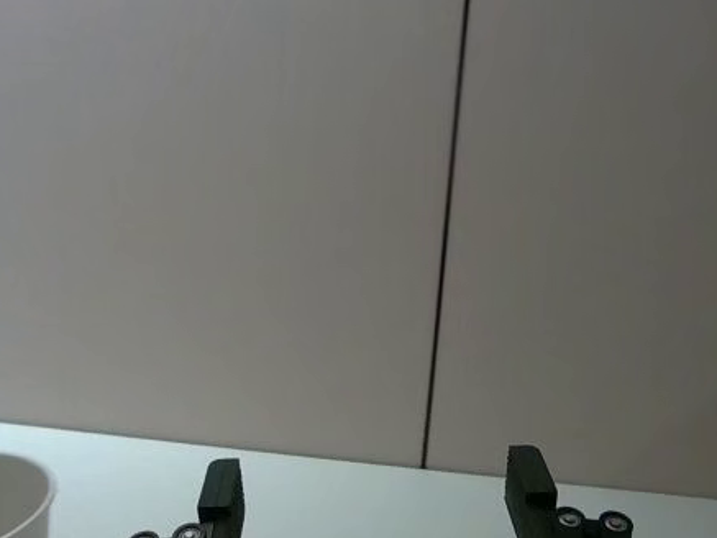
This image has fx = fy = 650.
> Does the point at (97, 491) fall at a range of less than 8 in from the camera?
no
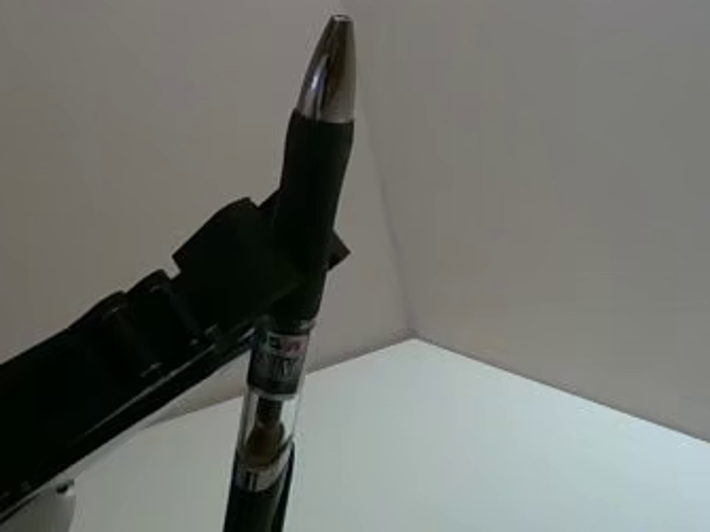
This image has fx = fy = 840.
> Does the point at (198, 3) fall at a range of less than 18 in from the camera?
no
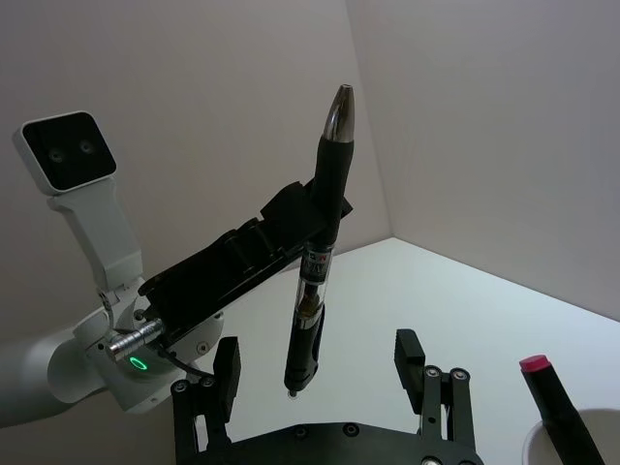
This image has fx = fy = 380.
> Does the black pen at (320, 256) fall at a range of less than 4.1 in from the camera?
no
